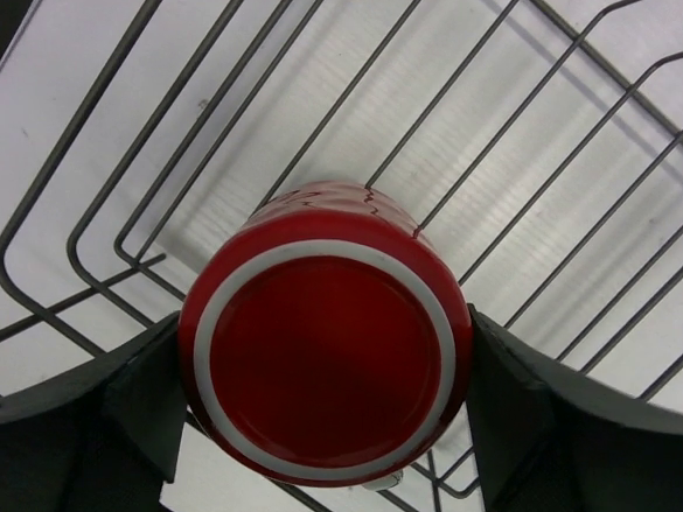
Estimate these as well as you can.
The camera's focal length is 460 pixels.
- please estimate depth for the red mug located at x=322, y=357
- Maybe 117 millimeters.
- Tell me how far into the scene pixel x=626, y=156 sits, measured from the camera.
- Depth: 211 millimeters.
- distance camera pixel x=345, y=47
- Roughly 206 millimeters from the viewpoint.
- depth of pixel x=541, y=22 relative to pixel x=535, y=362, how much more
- Around 107 millimeters, I think.
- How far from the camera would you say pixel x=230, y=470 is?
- The camera is 248 millimeters from pixel x=230, y=470.
